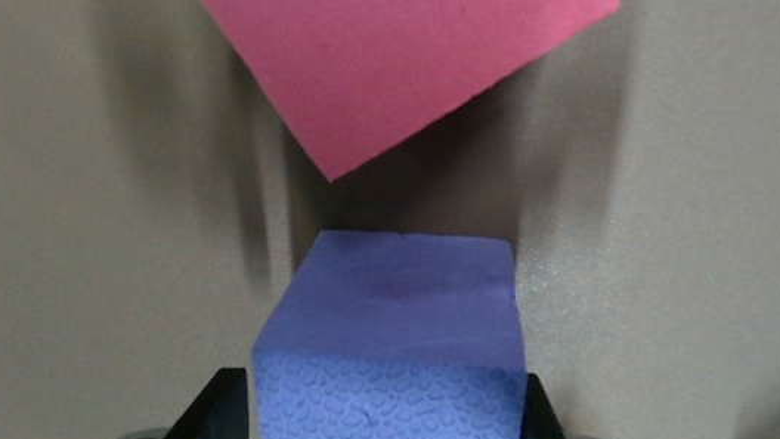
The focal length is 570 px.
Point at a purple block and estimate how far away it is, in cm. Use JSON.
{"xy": [387, 355], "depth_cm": 12.3}
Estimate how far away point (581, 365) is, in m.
0.186
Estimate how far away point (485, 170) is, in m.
0.166
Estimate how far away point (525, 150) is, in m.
0.162
